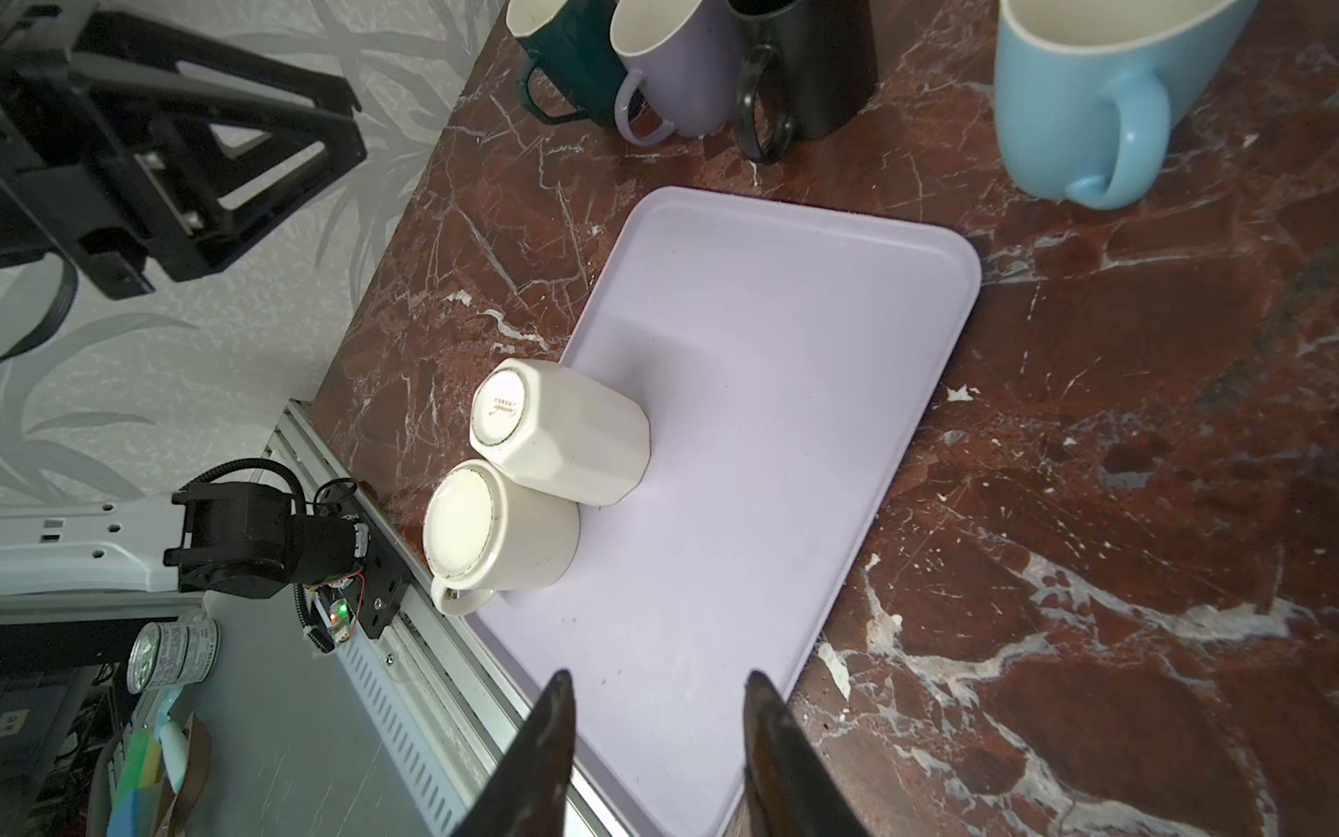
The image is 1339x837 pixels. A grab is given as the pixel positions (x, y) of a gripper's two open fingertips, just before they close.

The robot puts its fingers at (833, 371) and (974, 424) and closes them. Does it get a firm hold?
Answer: Yes

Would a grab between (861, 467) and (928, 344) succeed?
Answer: No

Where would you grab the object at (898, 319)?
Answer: [[812, 248], [846, 204]]

